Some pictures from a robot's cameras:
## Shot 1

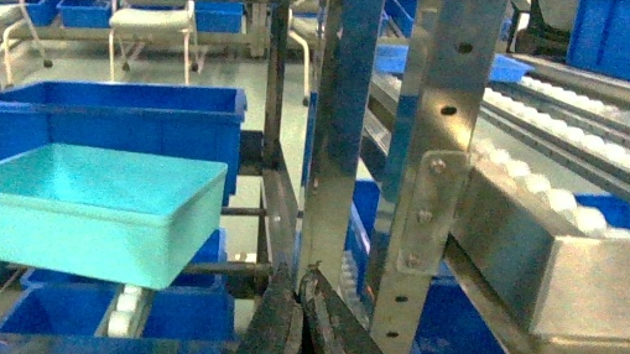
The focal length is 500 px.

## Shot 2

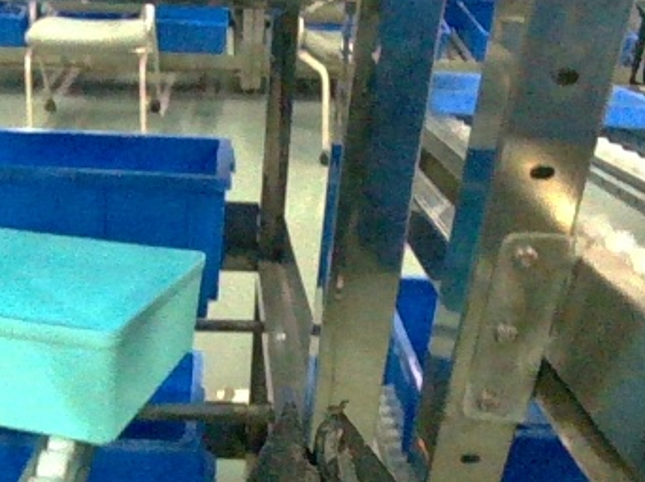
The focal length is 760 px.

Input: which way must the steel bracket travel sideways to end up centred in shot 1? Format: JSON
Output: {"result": "left"}
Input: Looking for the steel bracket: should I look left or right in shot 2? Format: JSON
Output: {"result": "right"}
